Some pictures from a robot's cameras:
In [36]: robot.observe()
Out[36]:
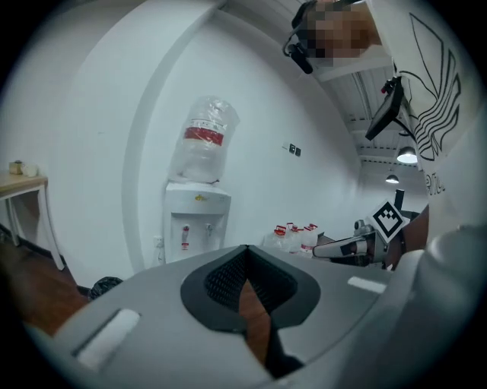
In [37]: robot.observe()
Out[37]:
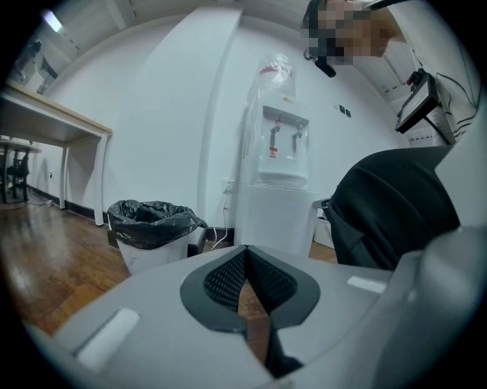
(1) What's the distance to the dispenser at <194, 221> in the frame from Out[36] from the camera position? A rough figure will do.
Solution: 49 cm.
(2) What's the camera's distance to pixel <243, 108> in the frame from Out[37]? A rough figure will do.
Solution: 69 cm.
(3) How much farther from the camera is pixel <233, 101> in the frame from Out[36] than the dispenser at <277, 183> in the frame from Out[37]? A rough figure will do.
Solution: 31 cm.
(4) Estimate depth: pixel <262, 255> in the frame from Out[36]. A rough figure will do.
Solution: 9 cm.
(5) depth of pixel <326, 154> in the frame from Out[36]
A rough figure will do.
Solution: 156 cm.
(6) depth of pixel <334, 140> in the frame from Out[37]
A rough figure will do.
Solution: 85 cm.
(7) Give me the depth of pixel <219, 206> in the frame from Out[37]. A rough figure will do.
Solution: 71 cm.
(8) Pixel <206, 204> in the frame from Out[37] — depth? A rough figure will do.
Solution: 70 cm.
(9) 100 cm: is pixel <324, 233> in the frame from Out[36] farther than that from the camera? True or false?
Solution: True.
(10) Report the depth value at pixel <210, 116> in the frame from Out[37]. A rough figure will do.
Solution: 55 cm.
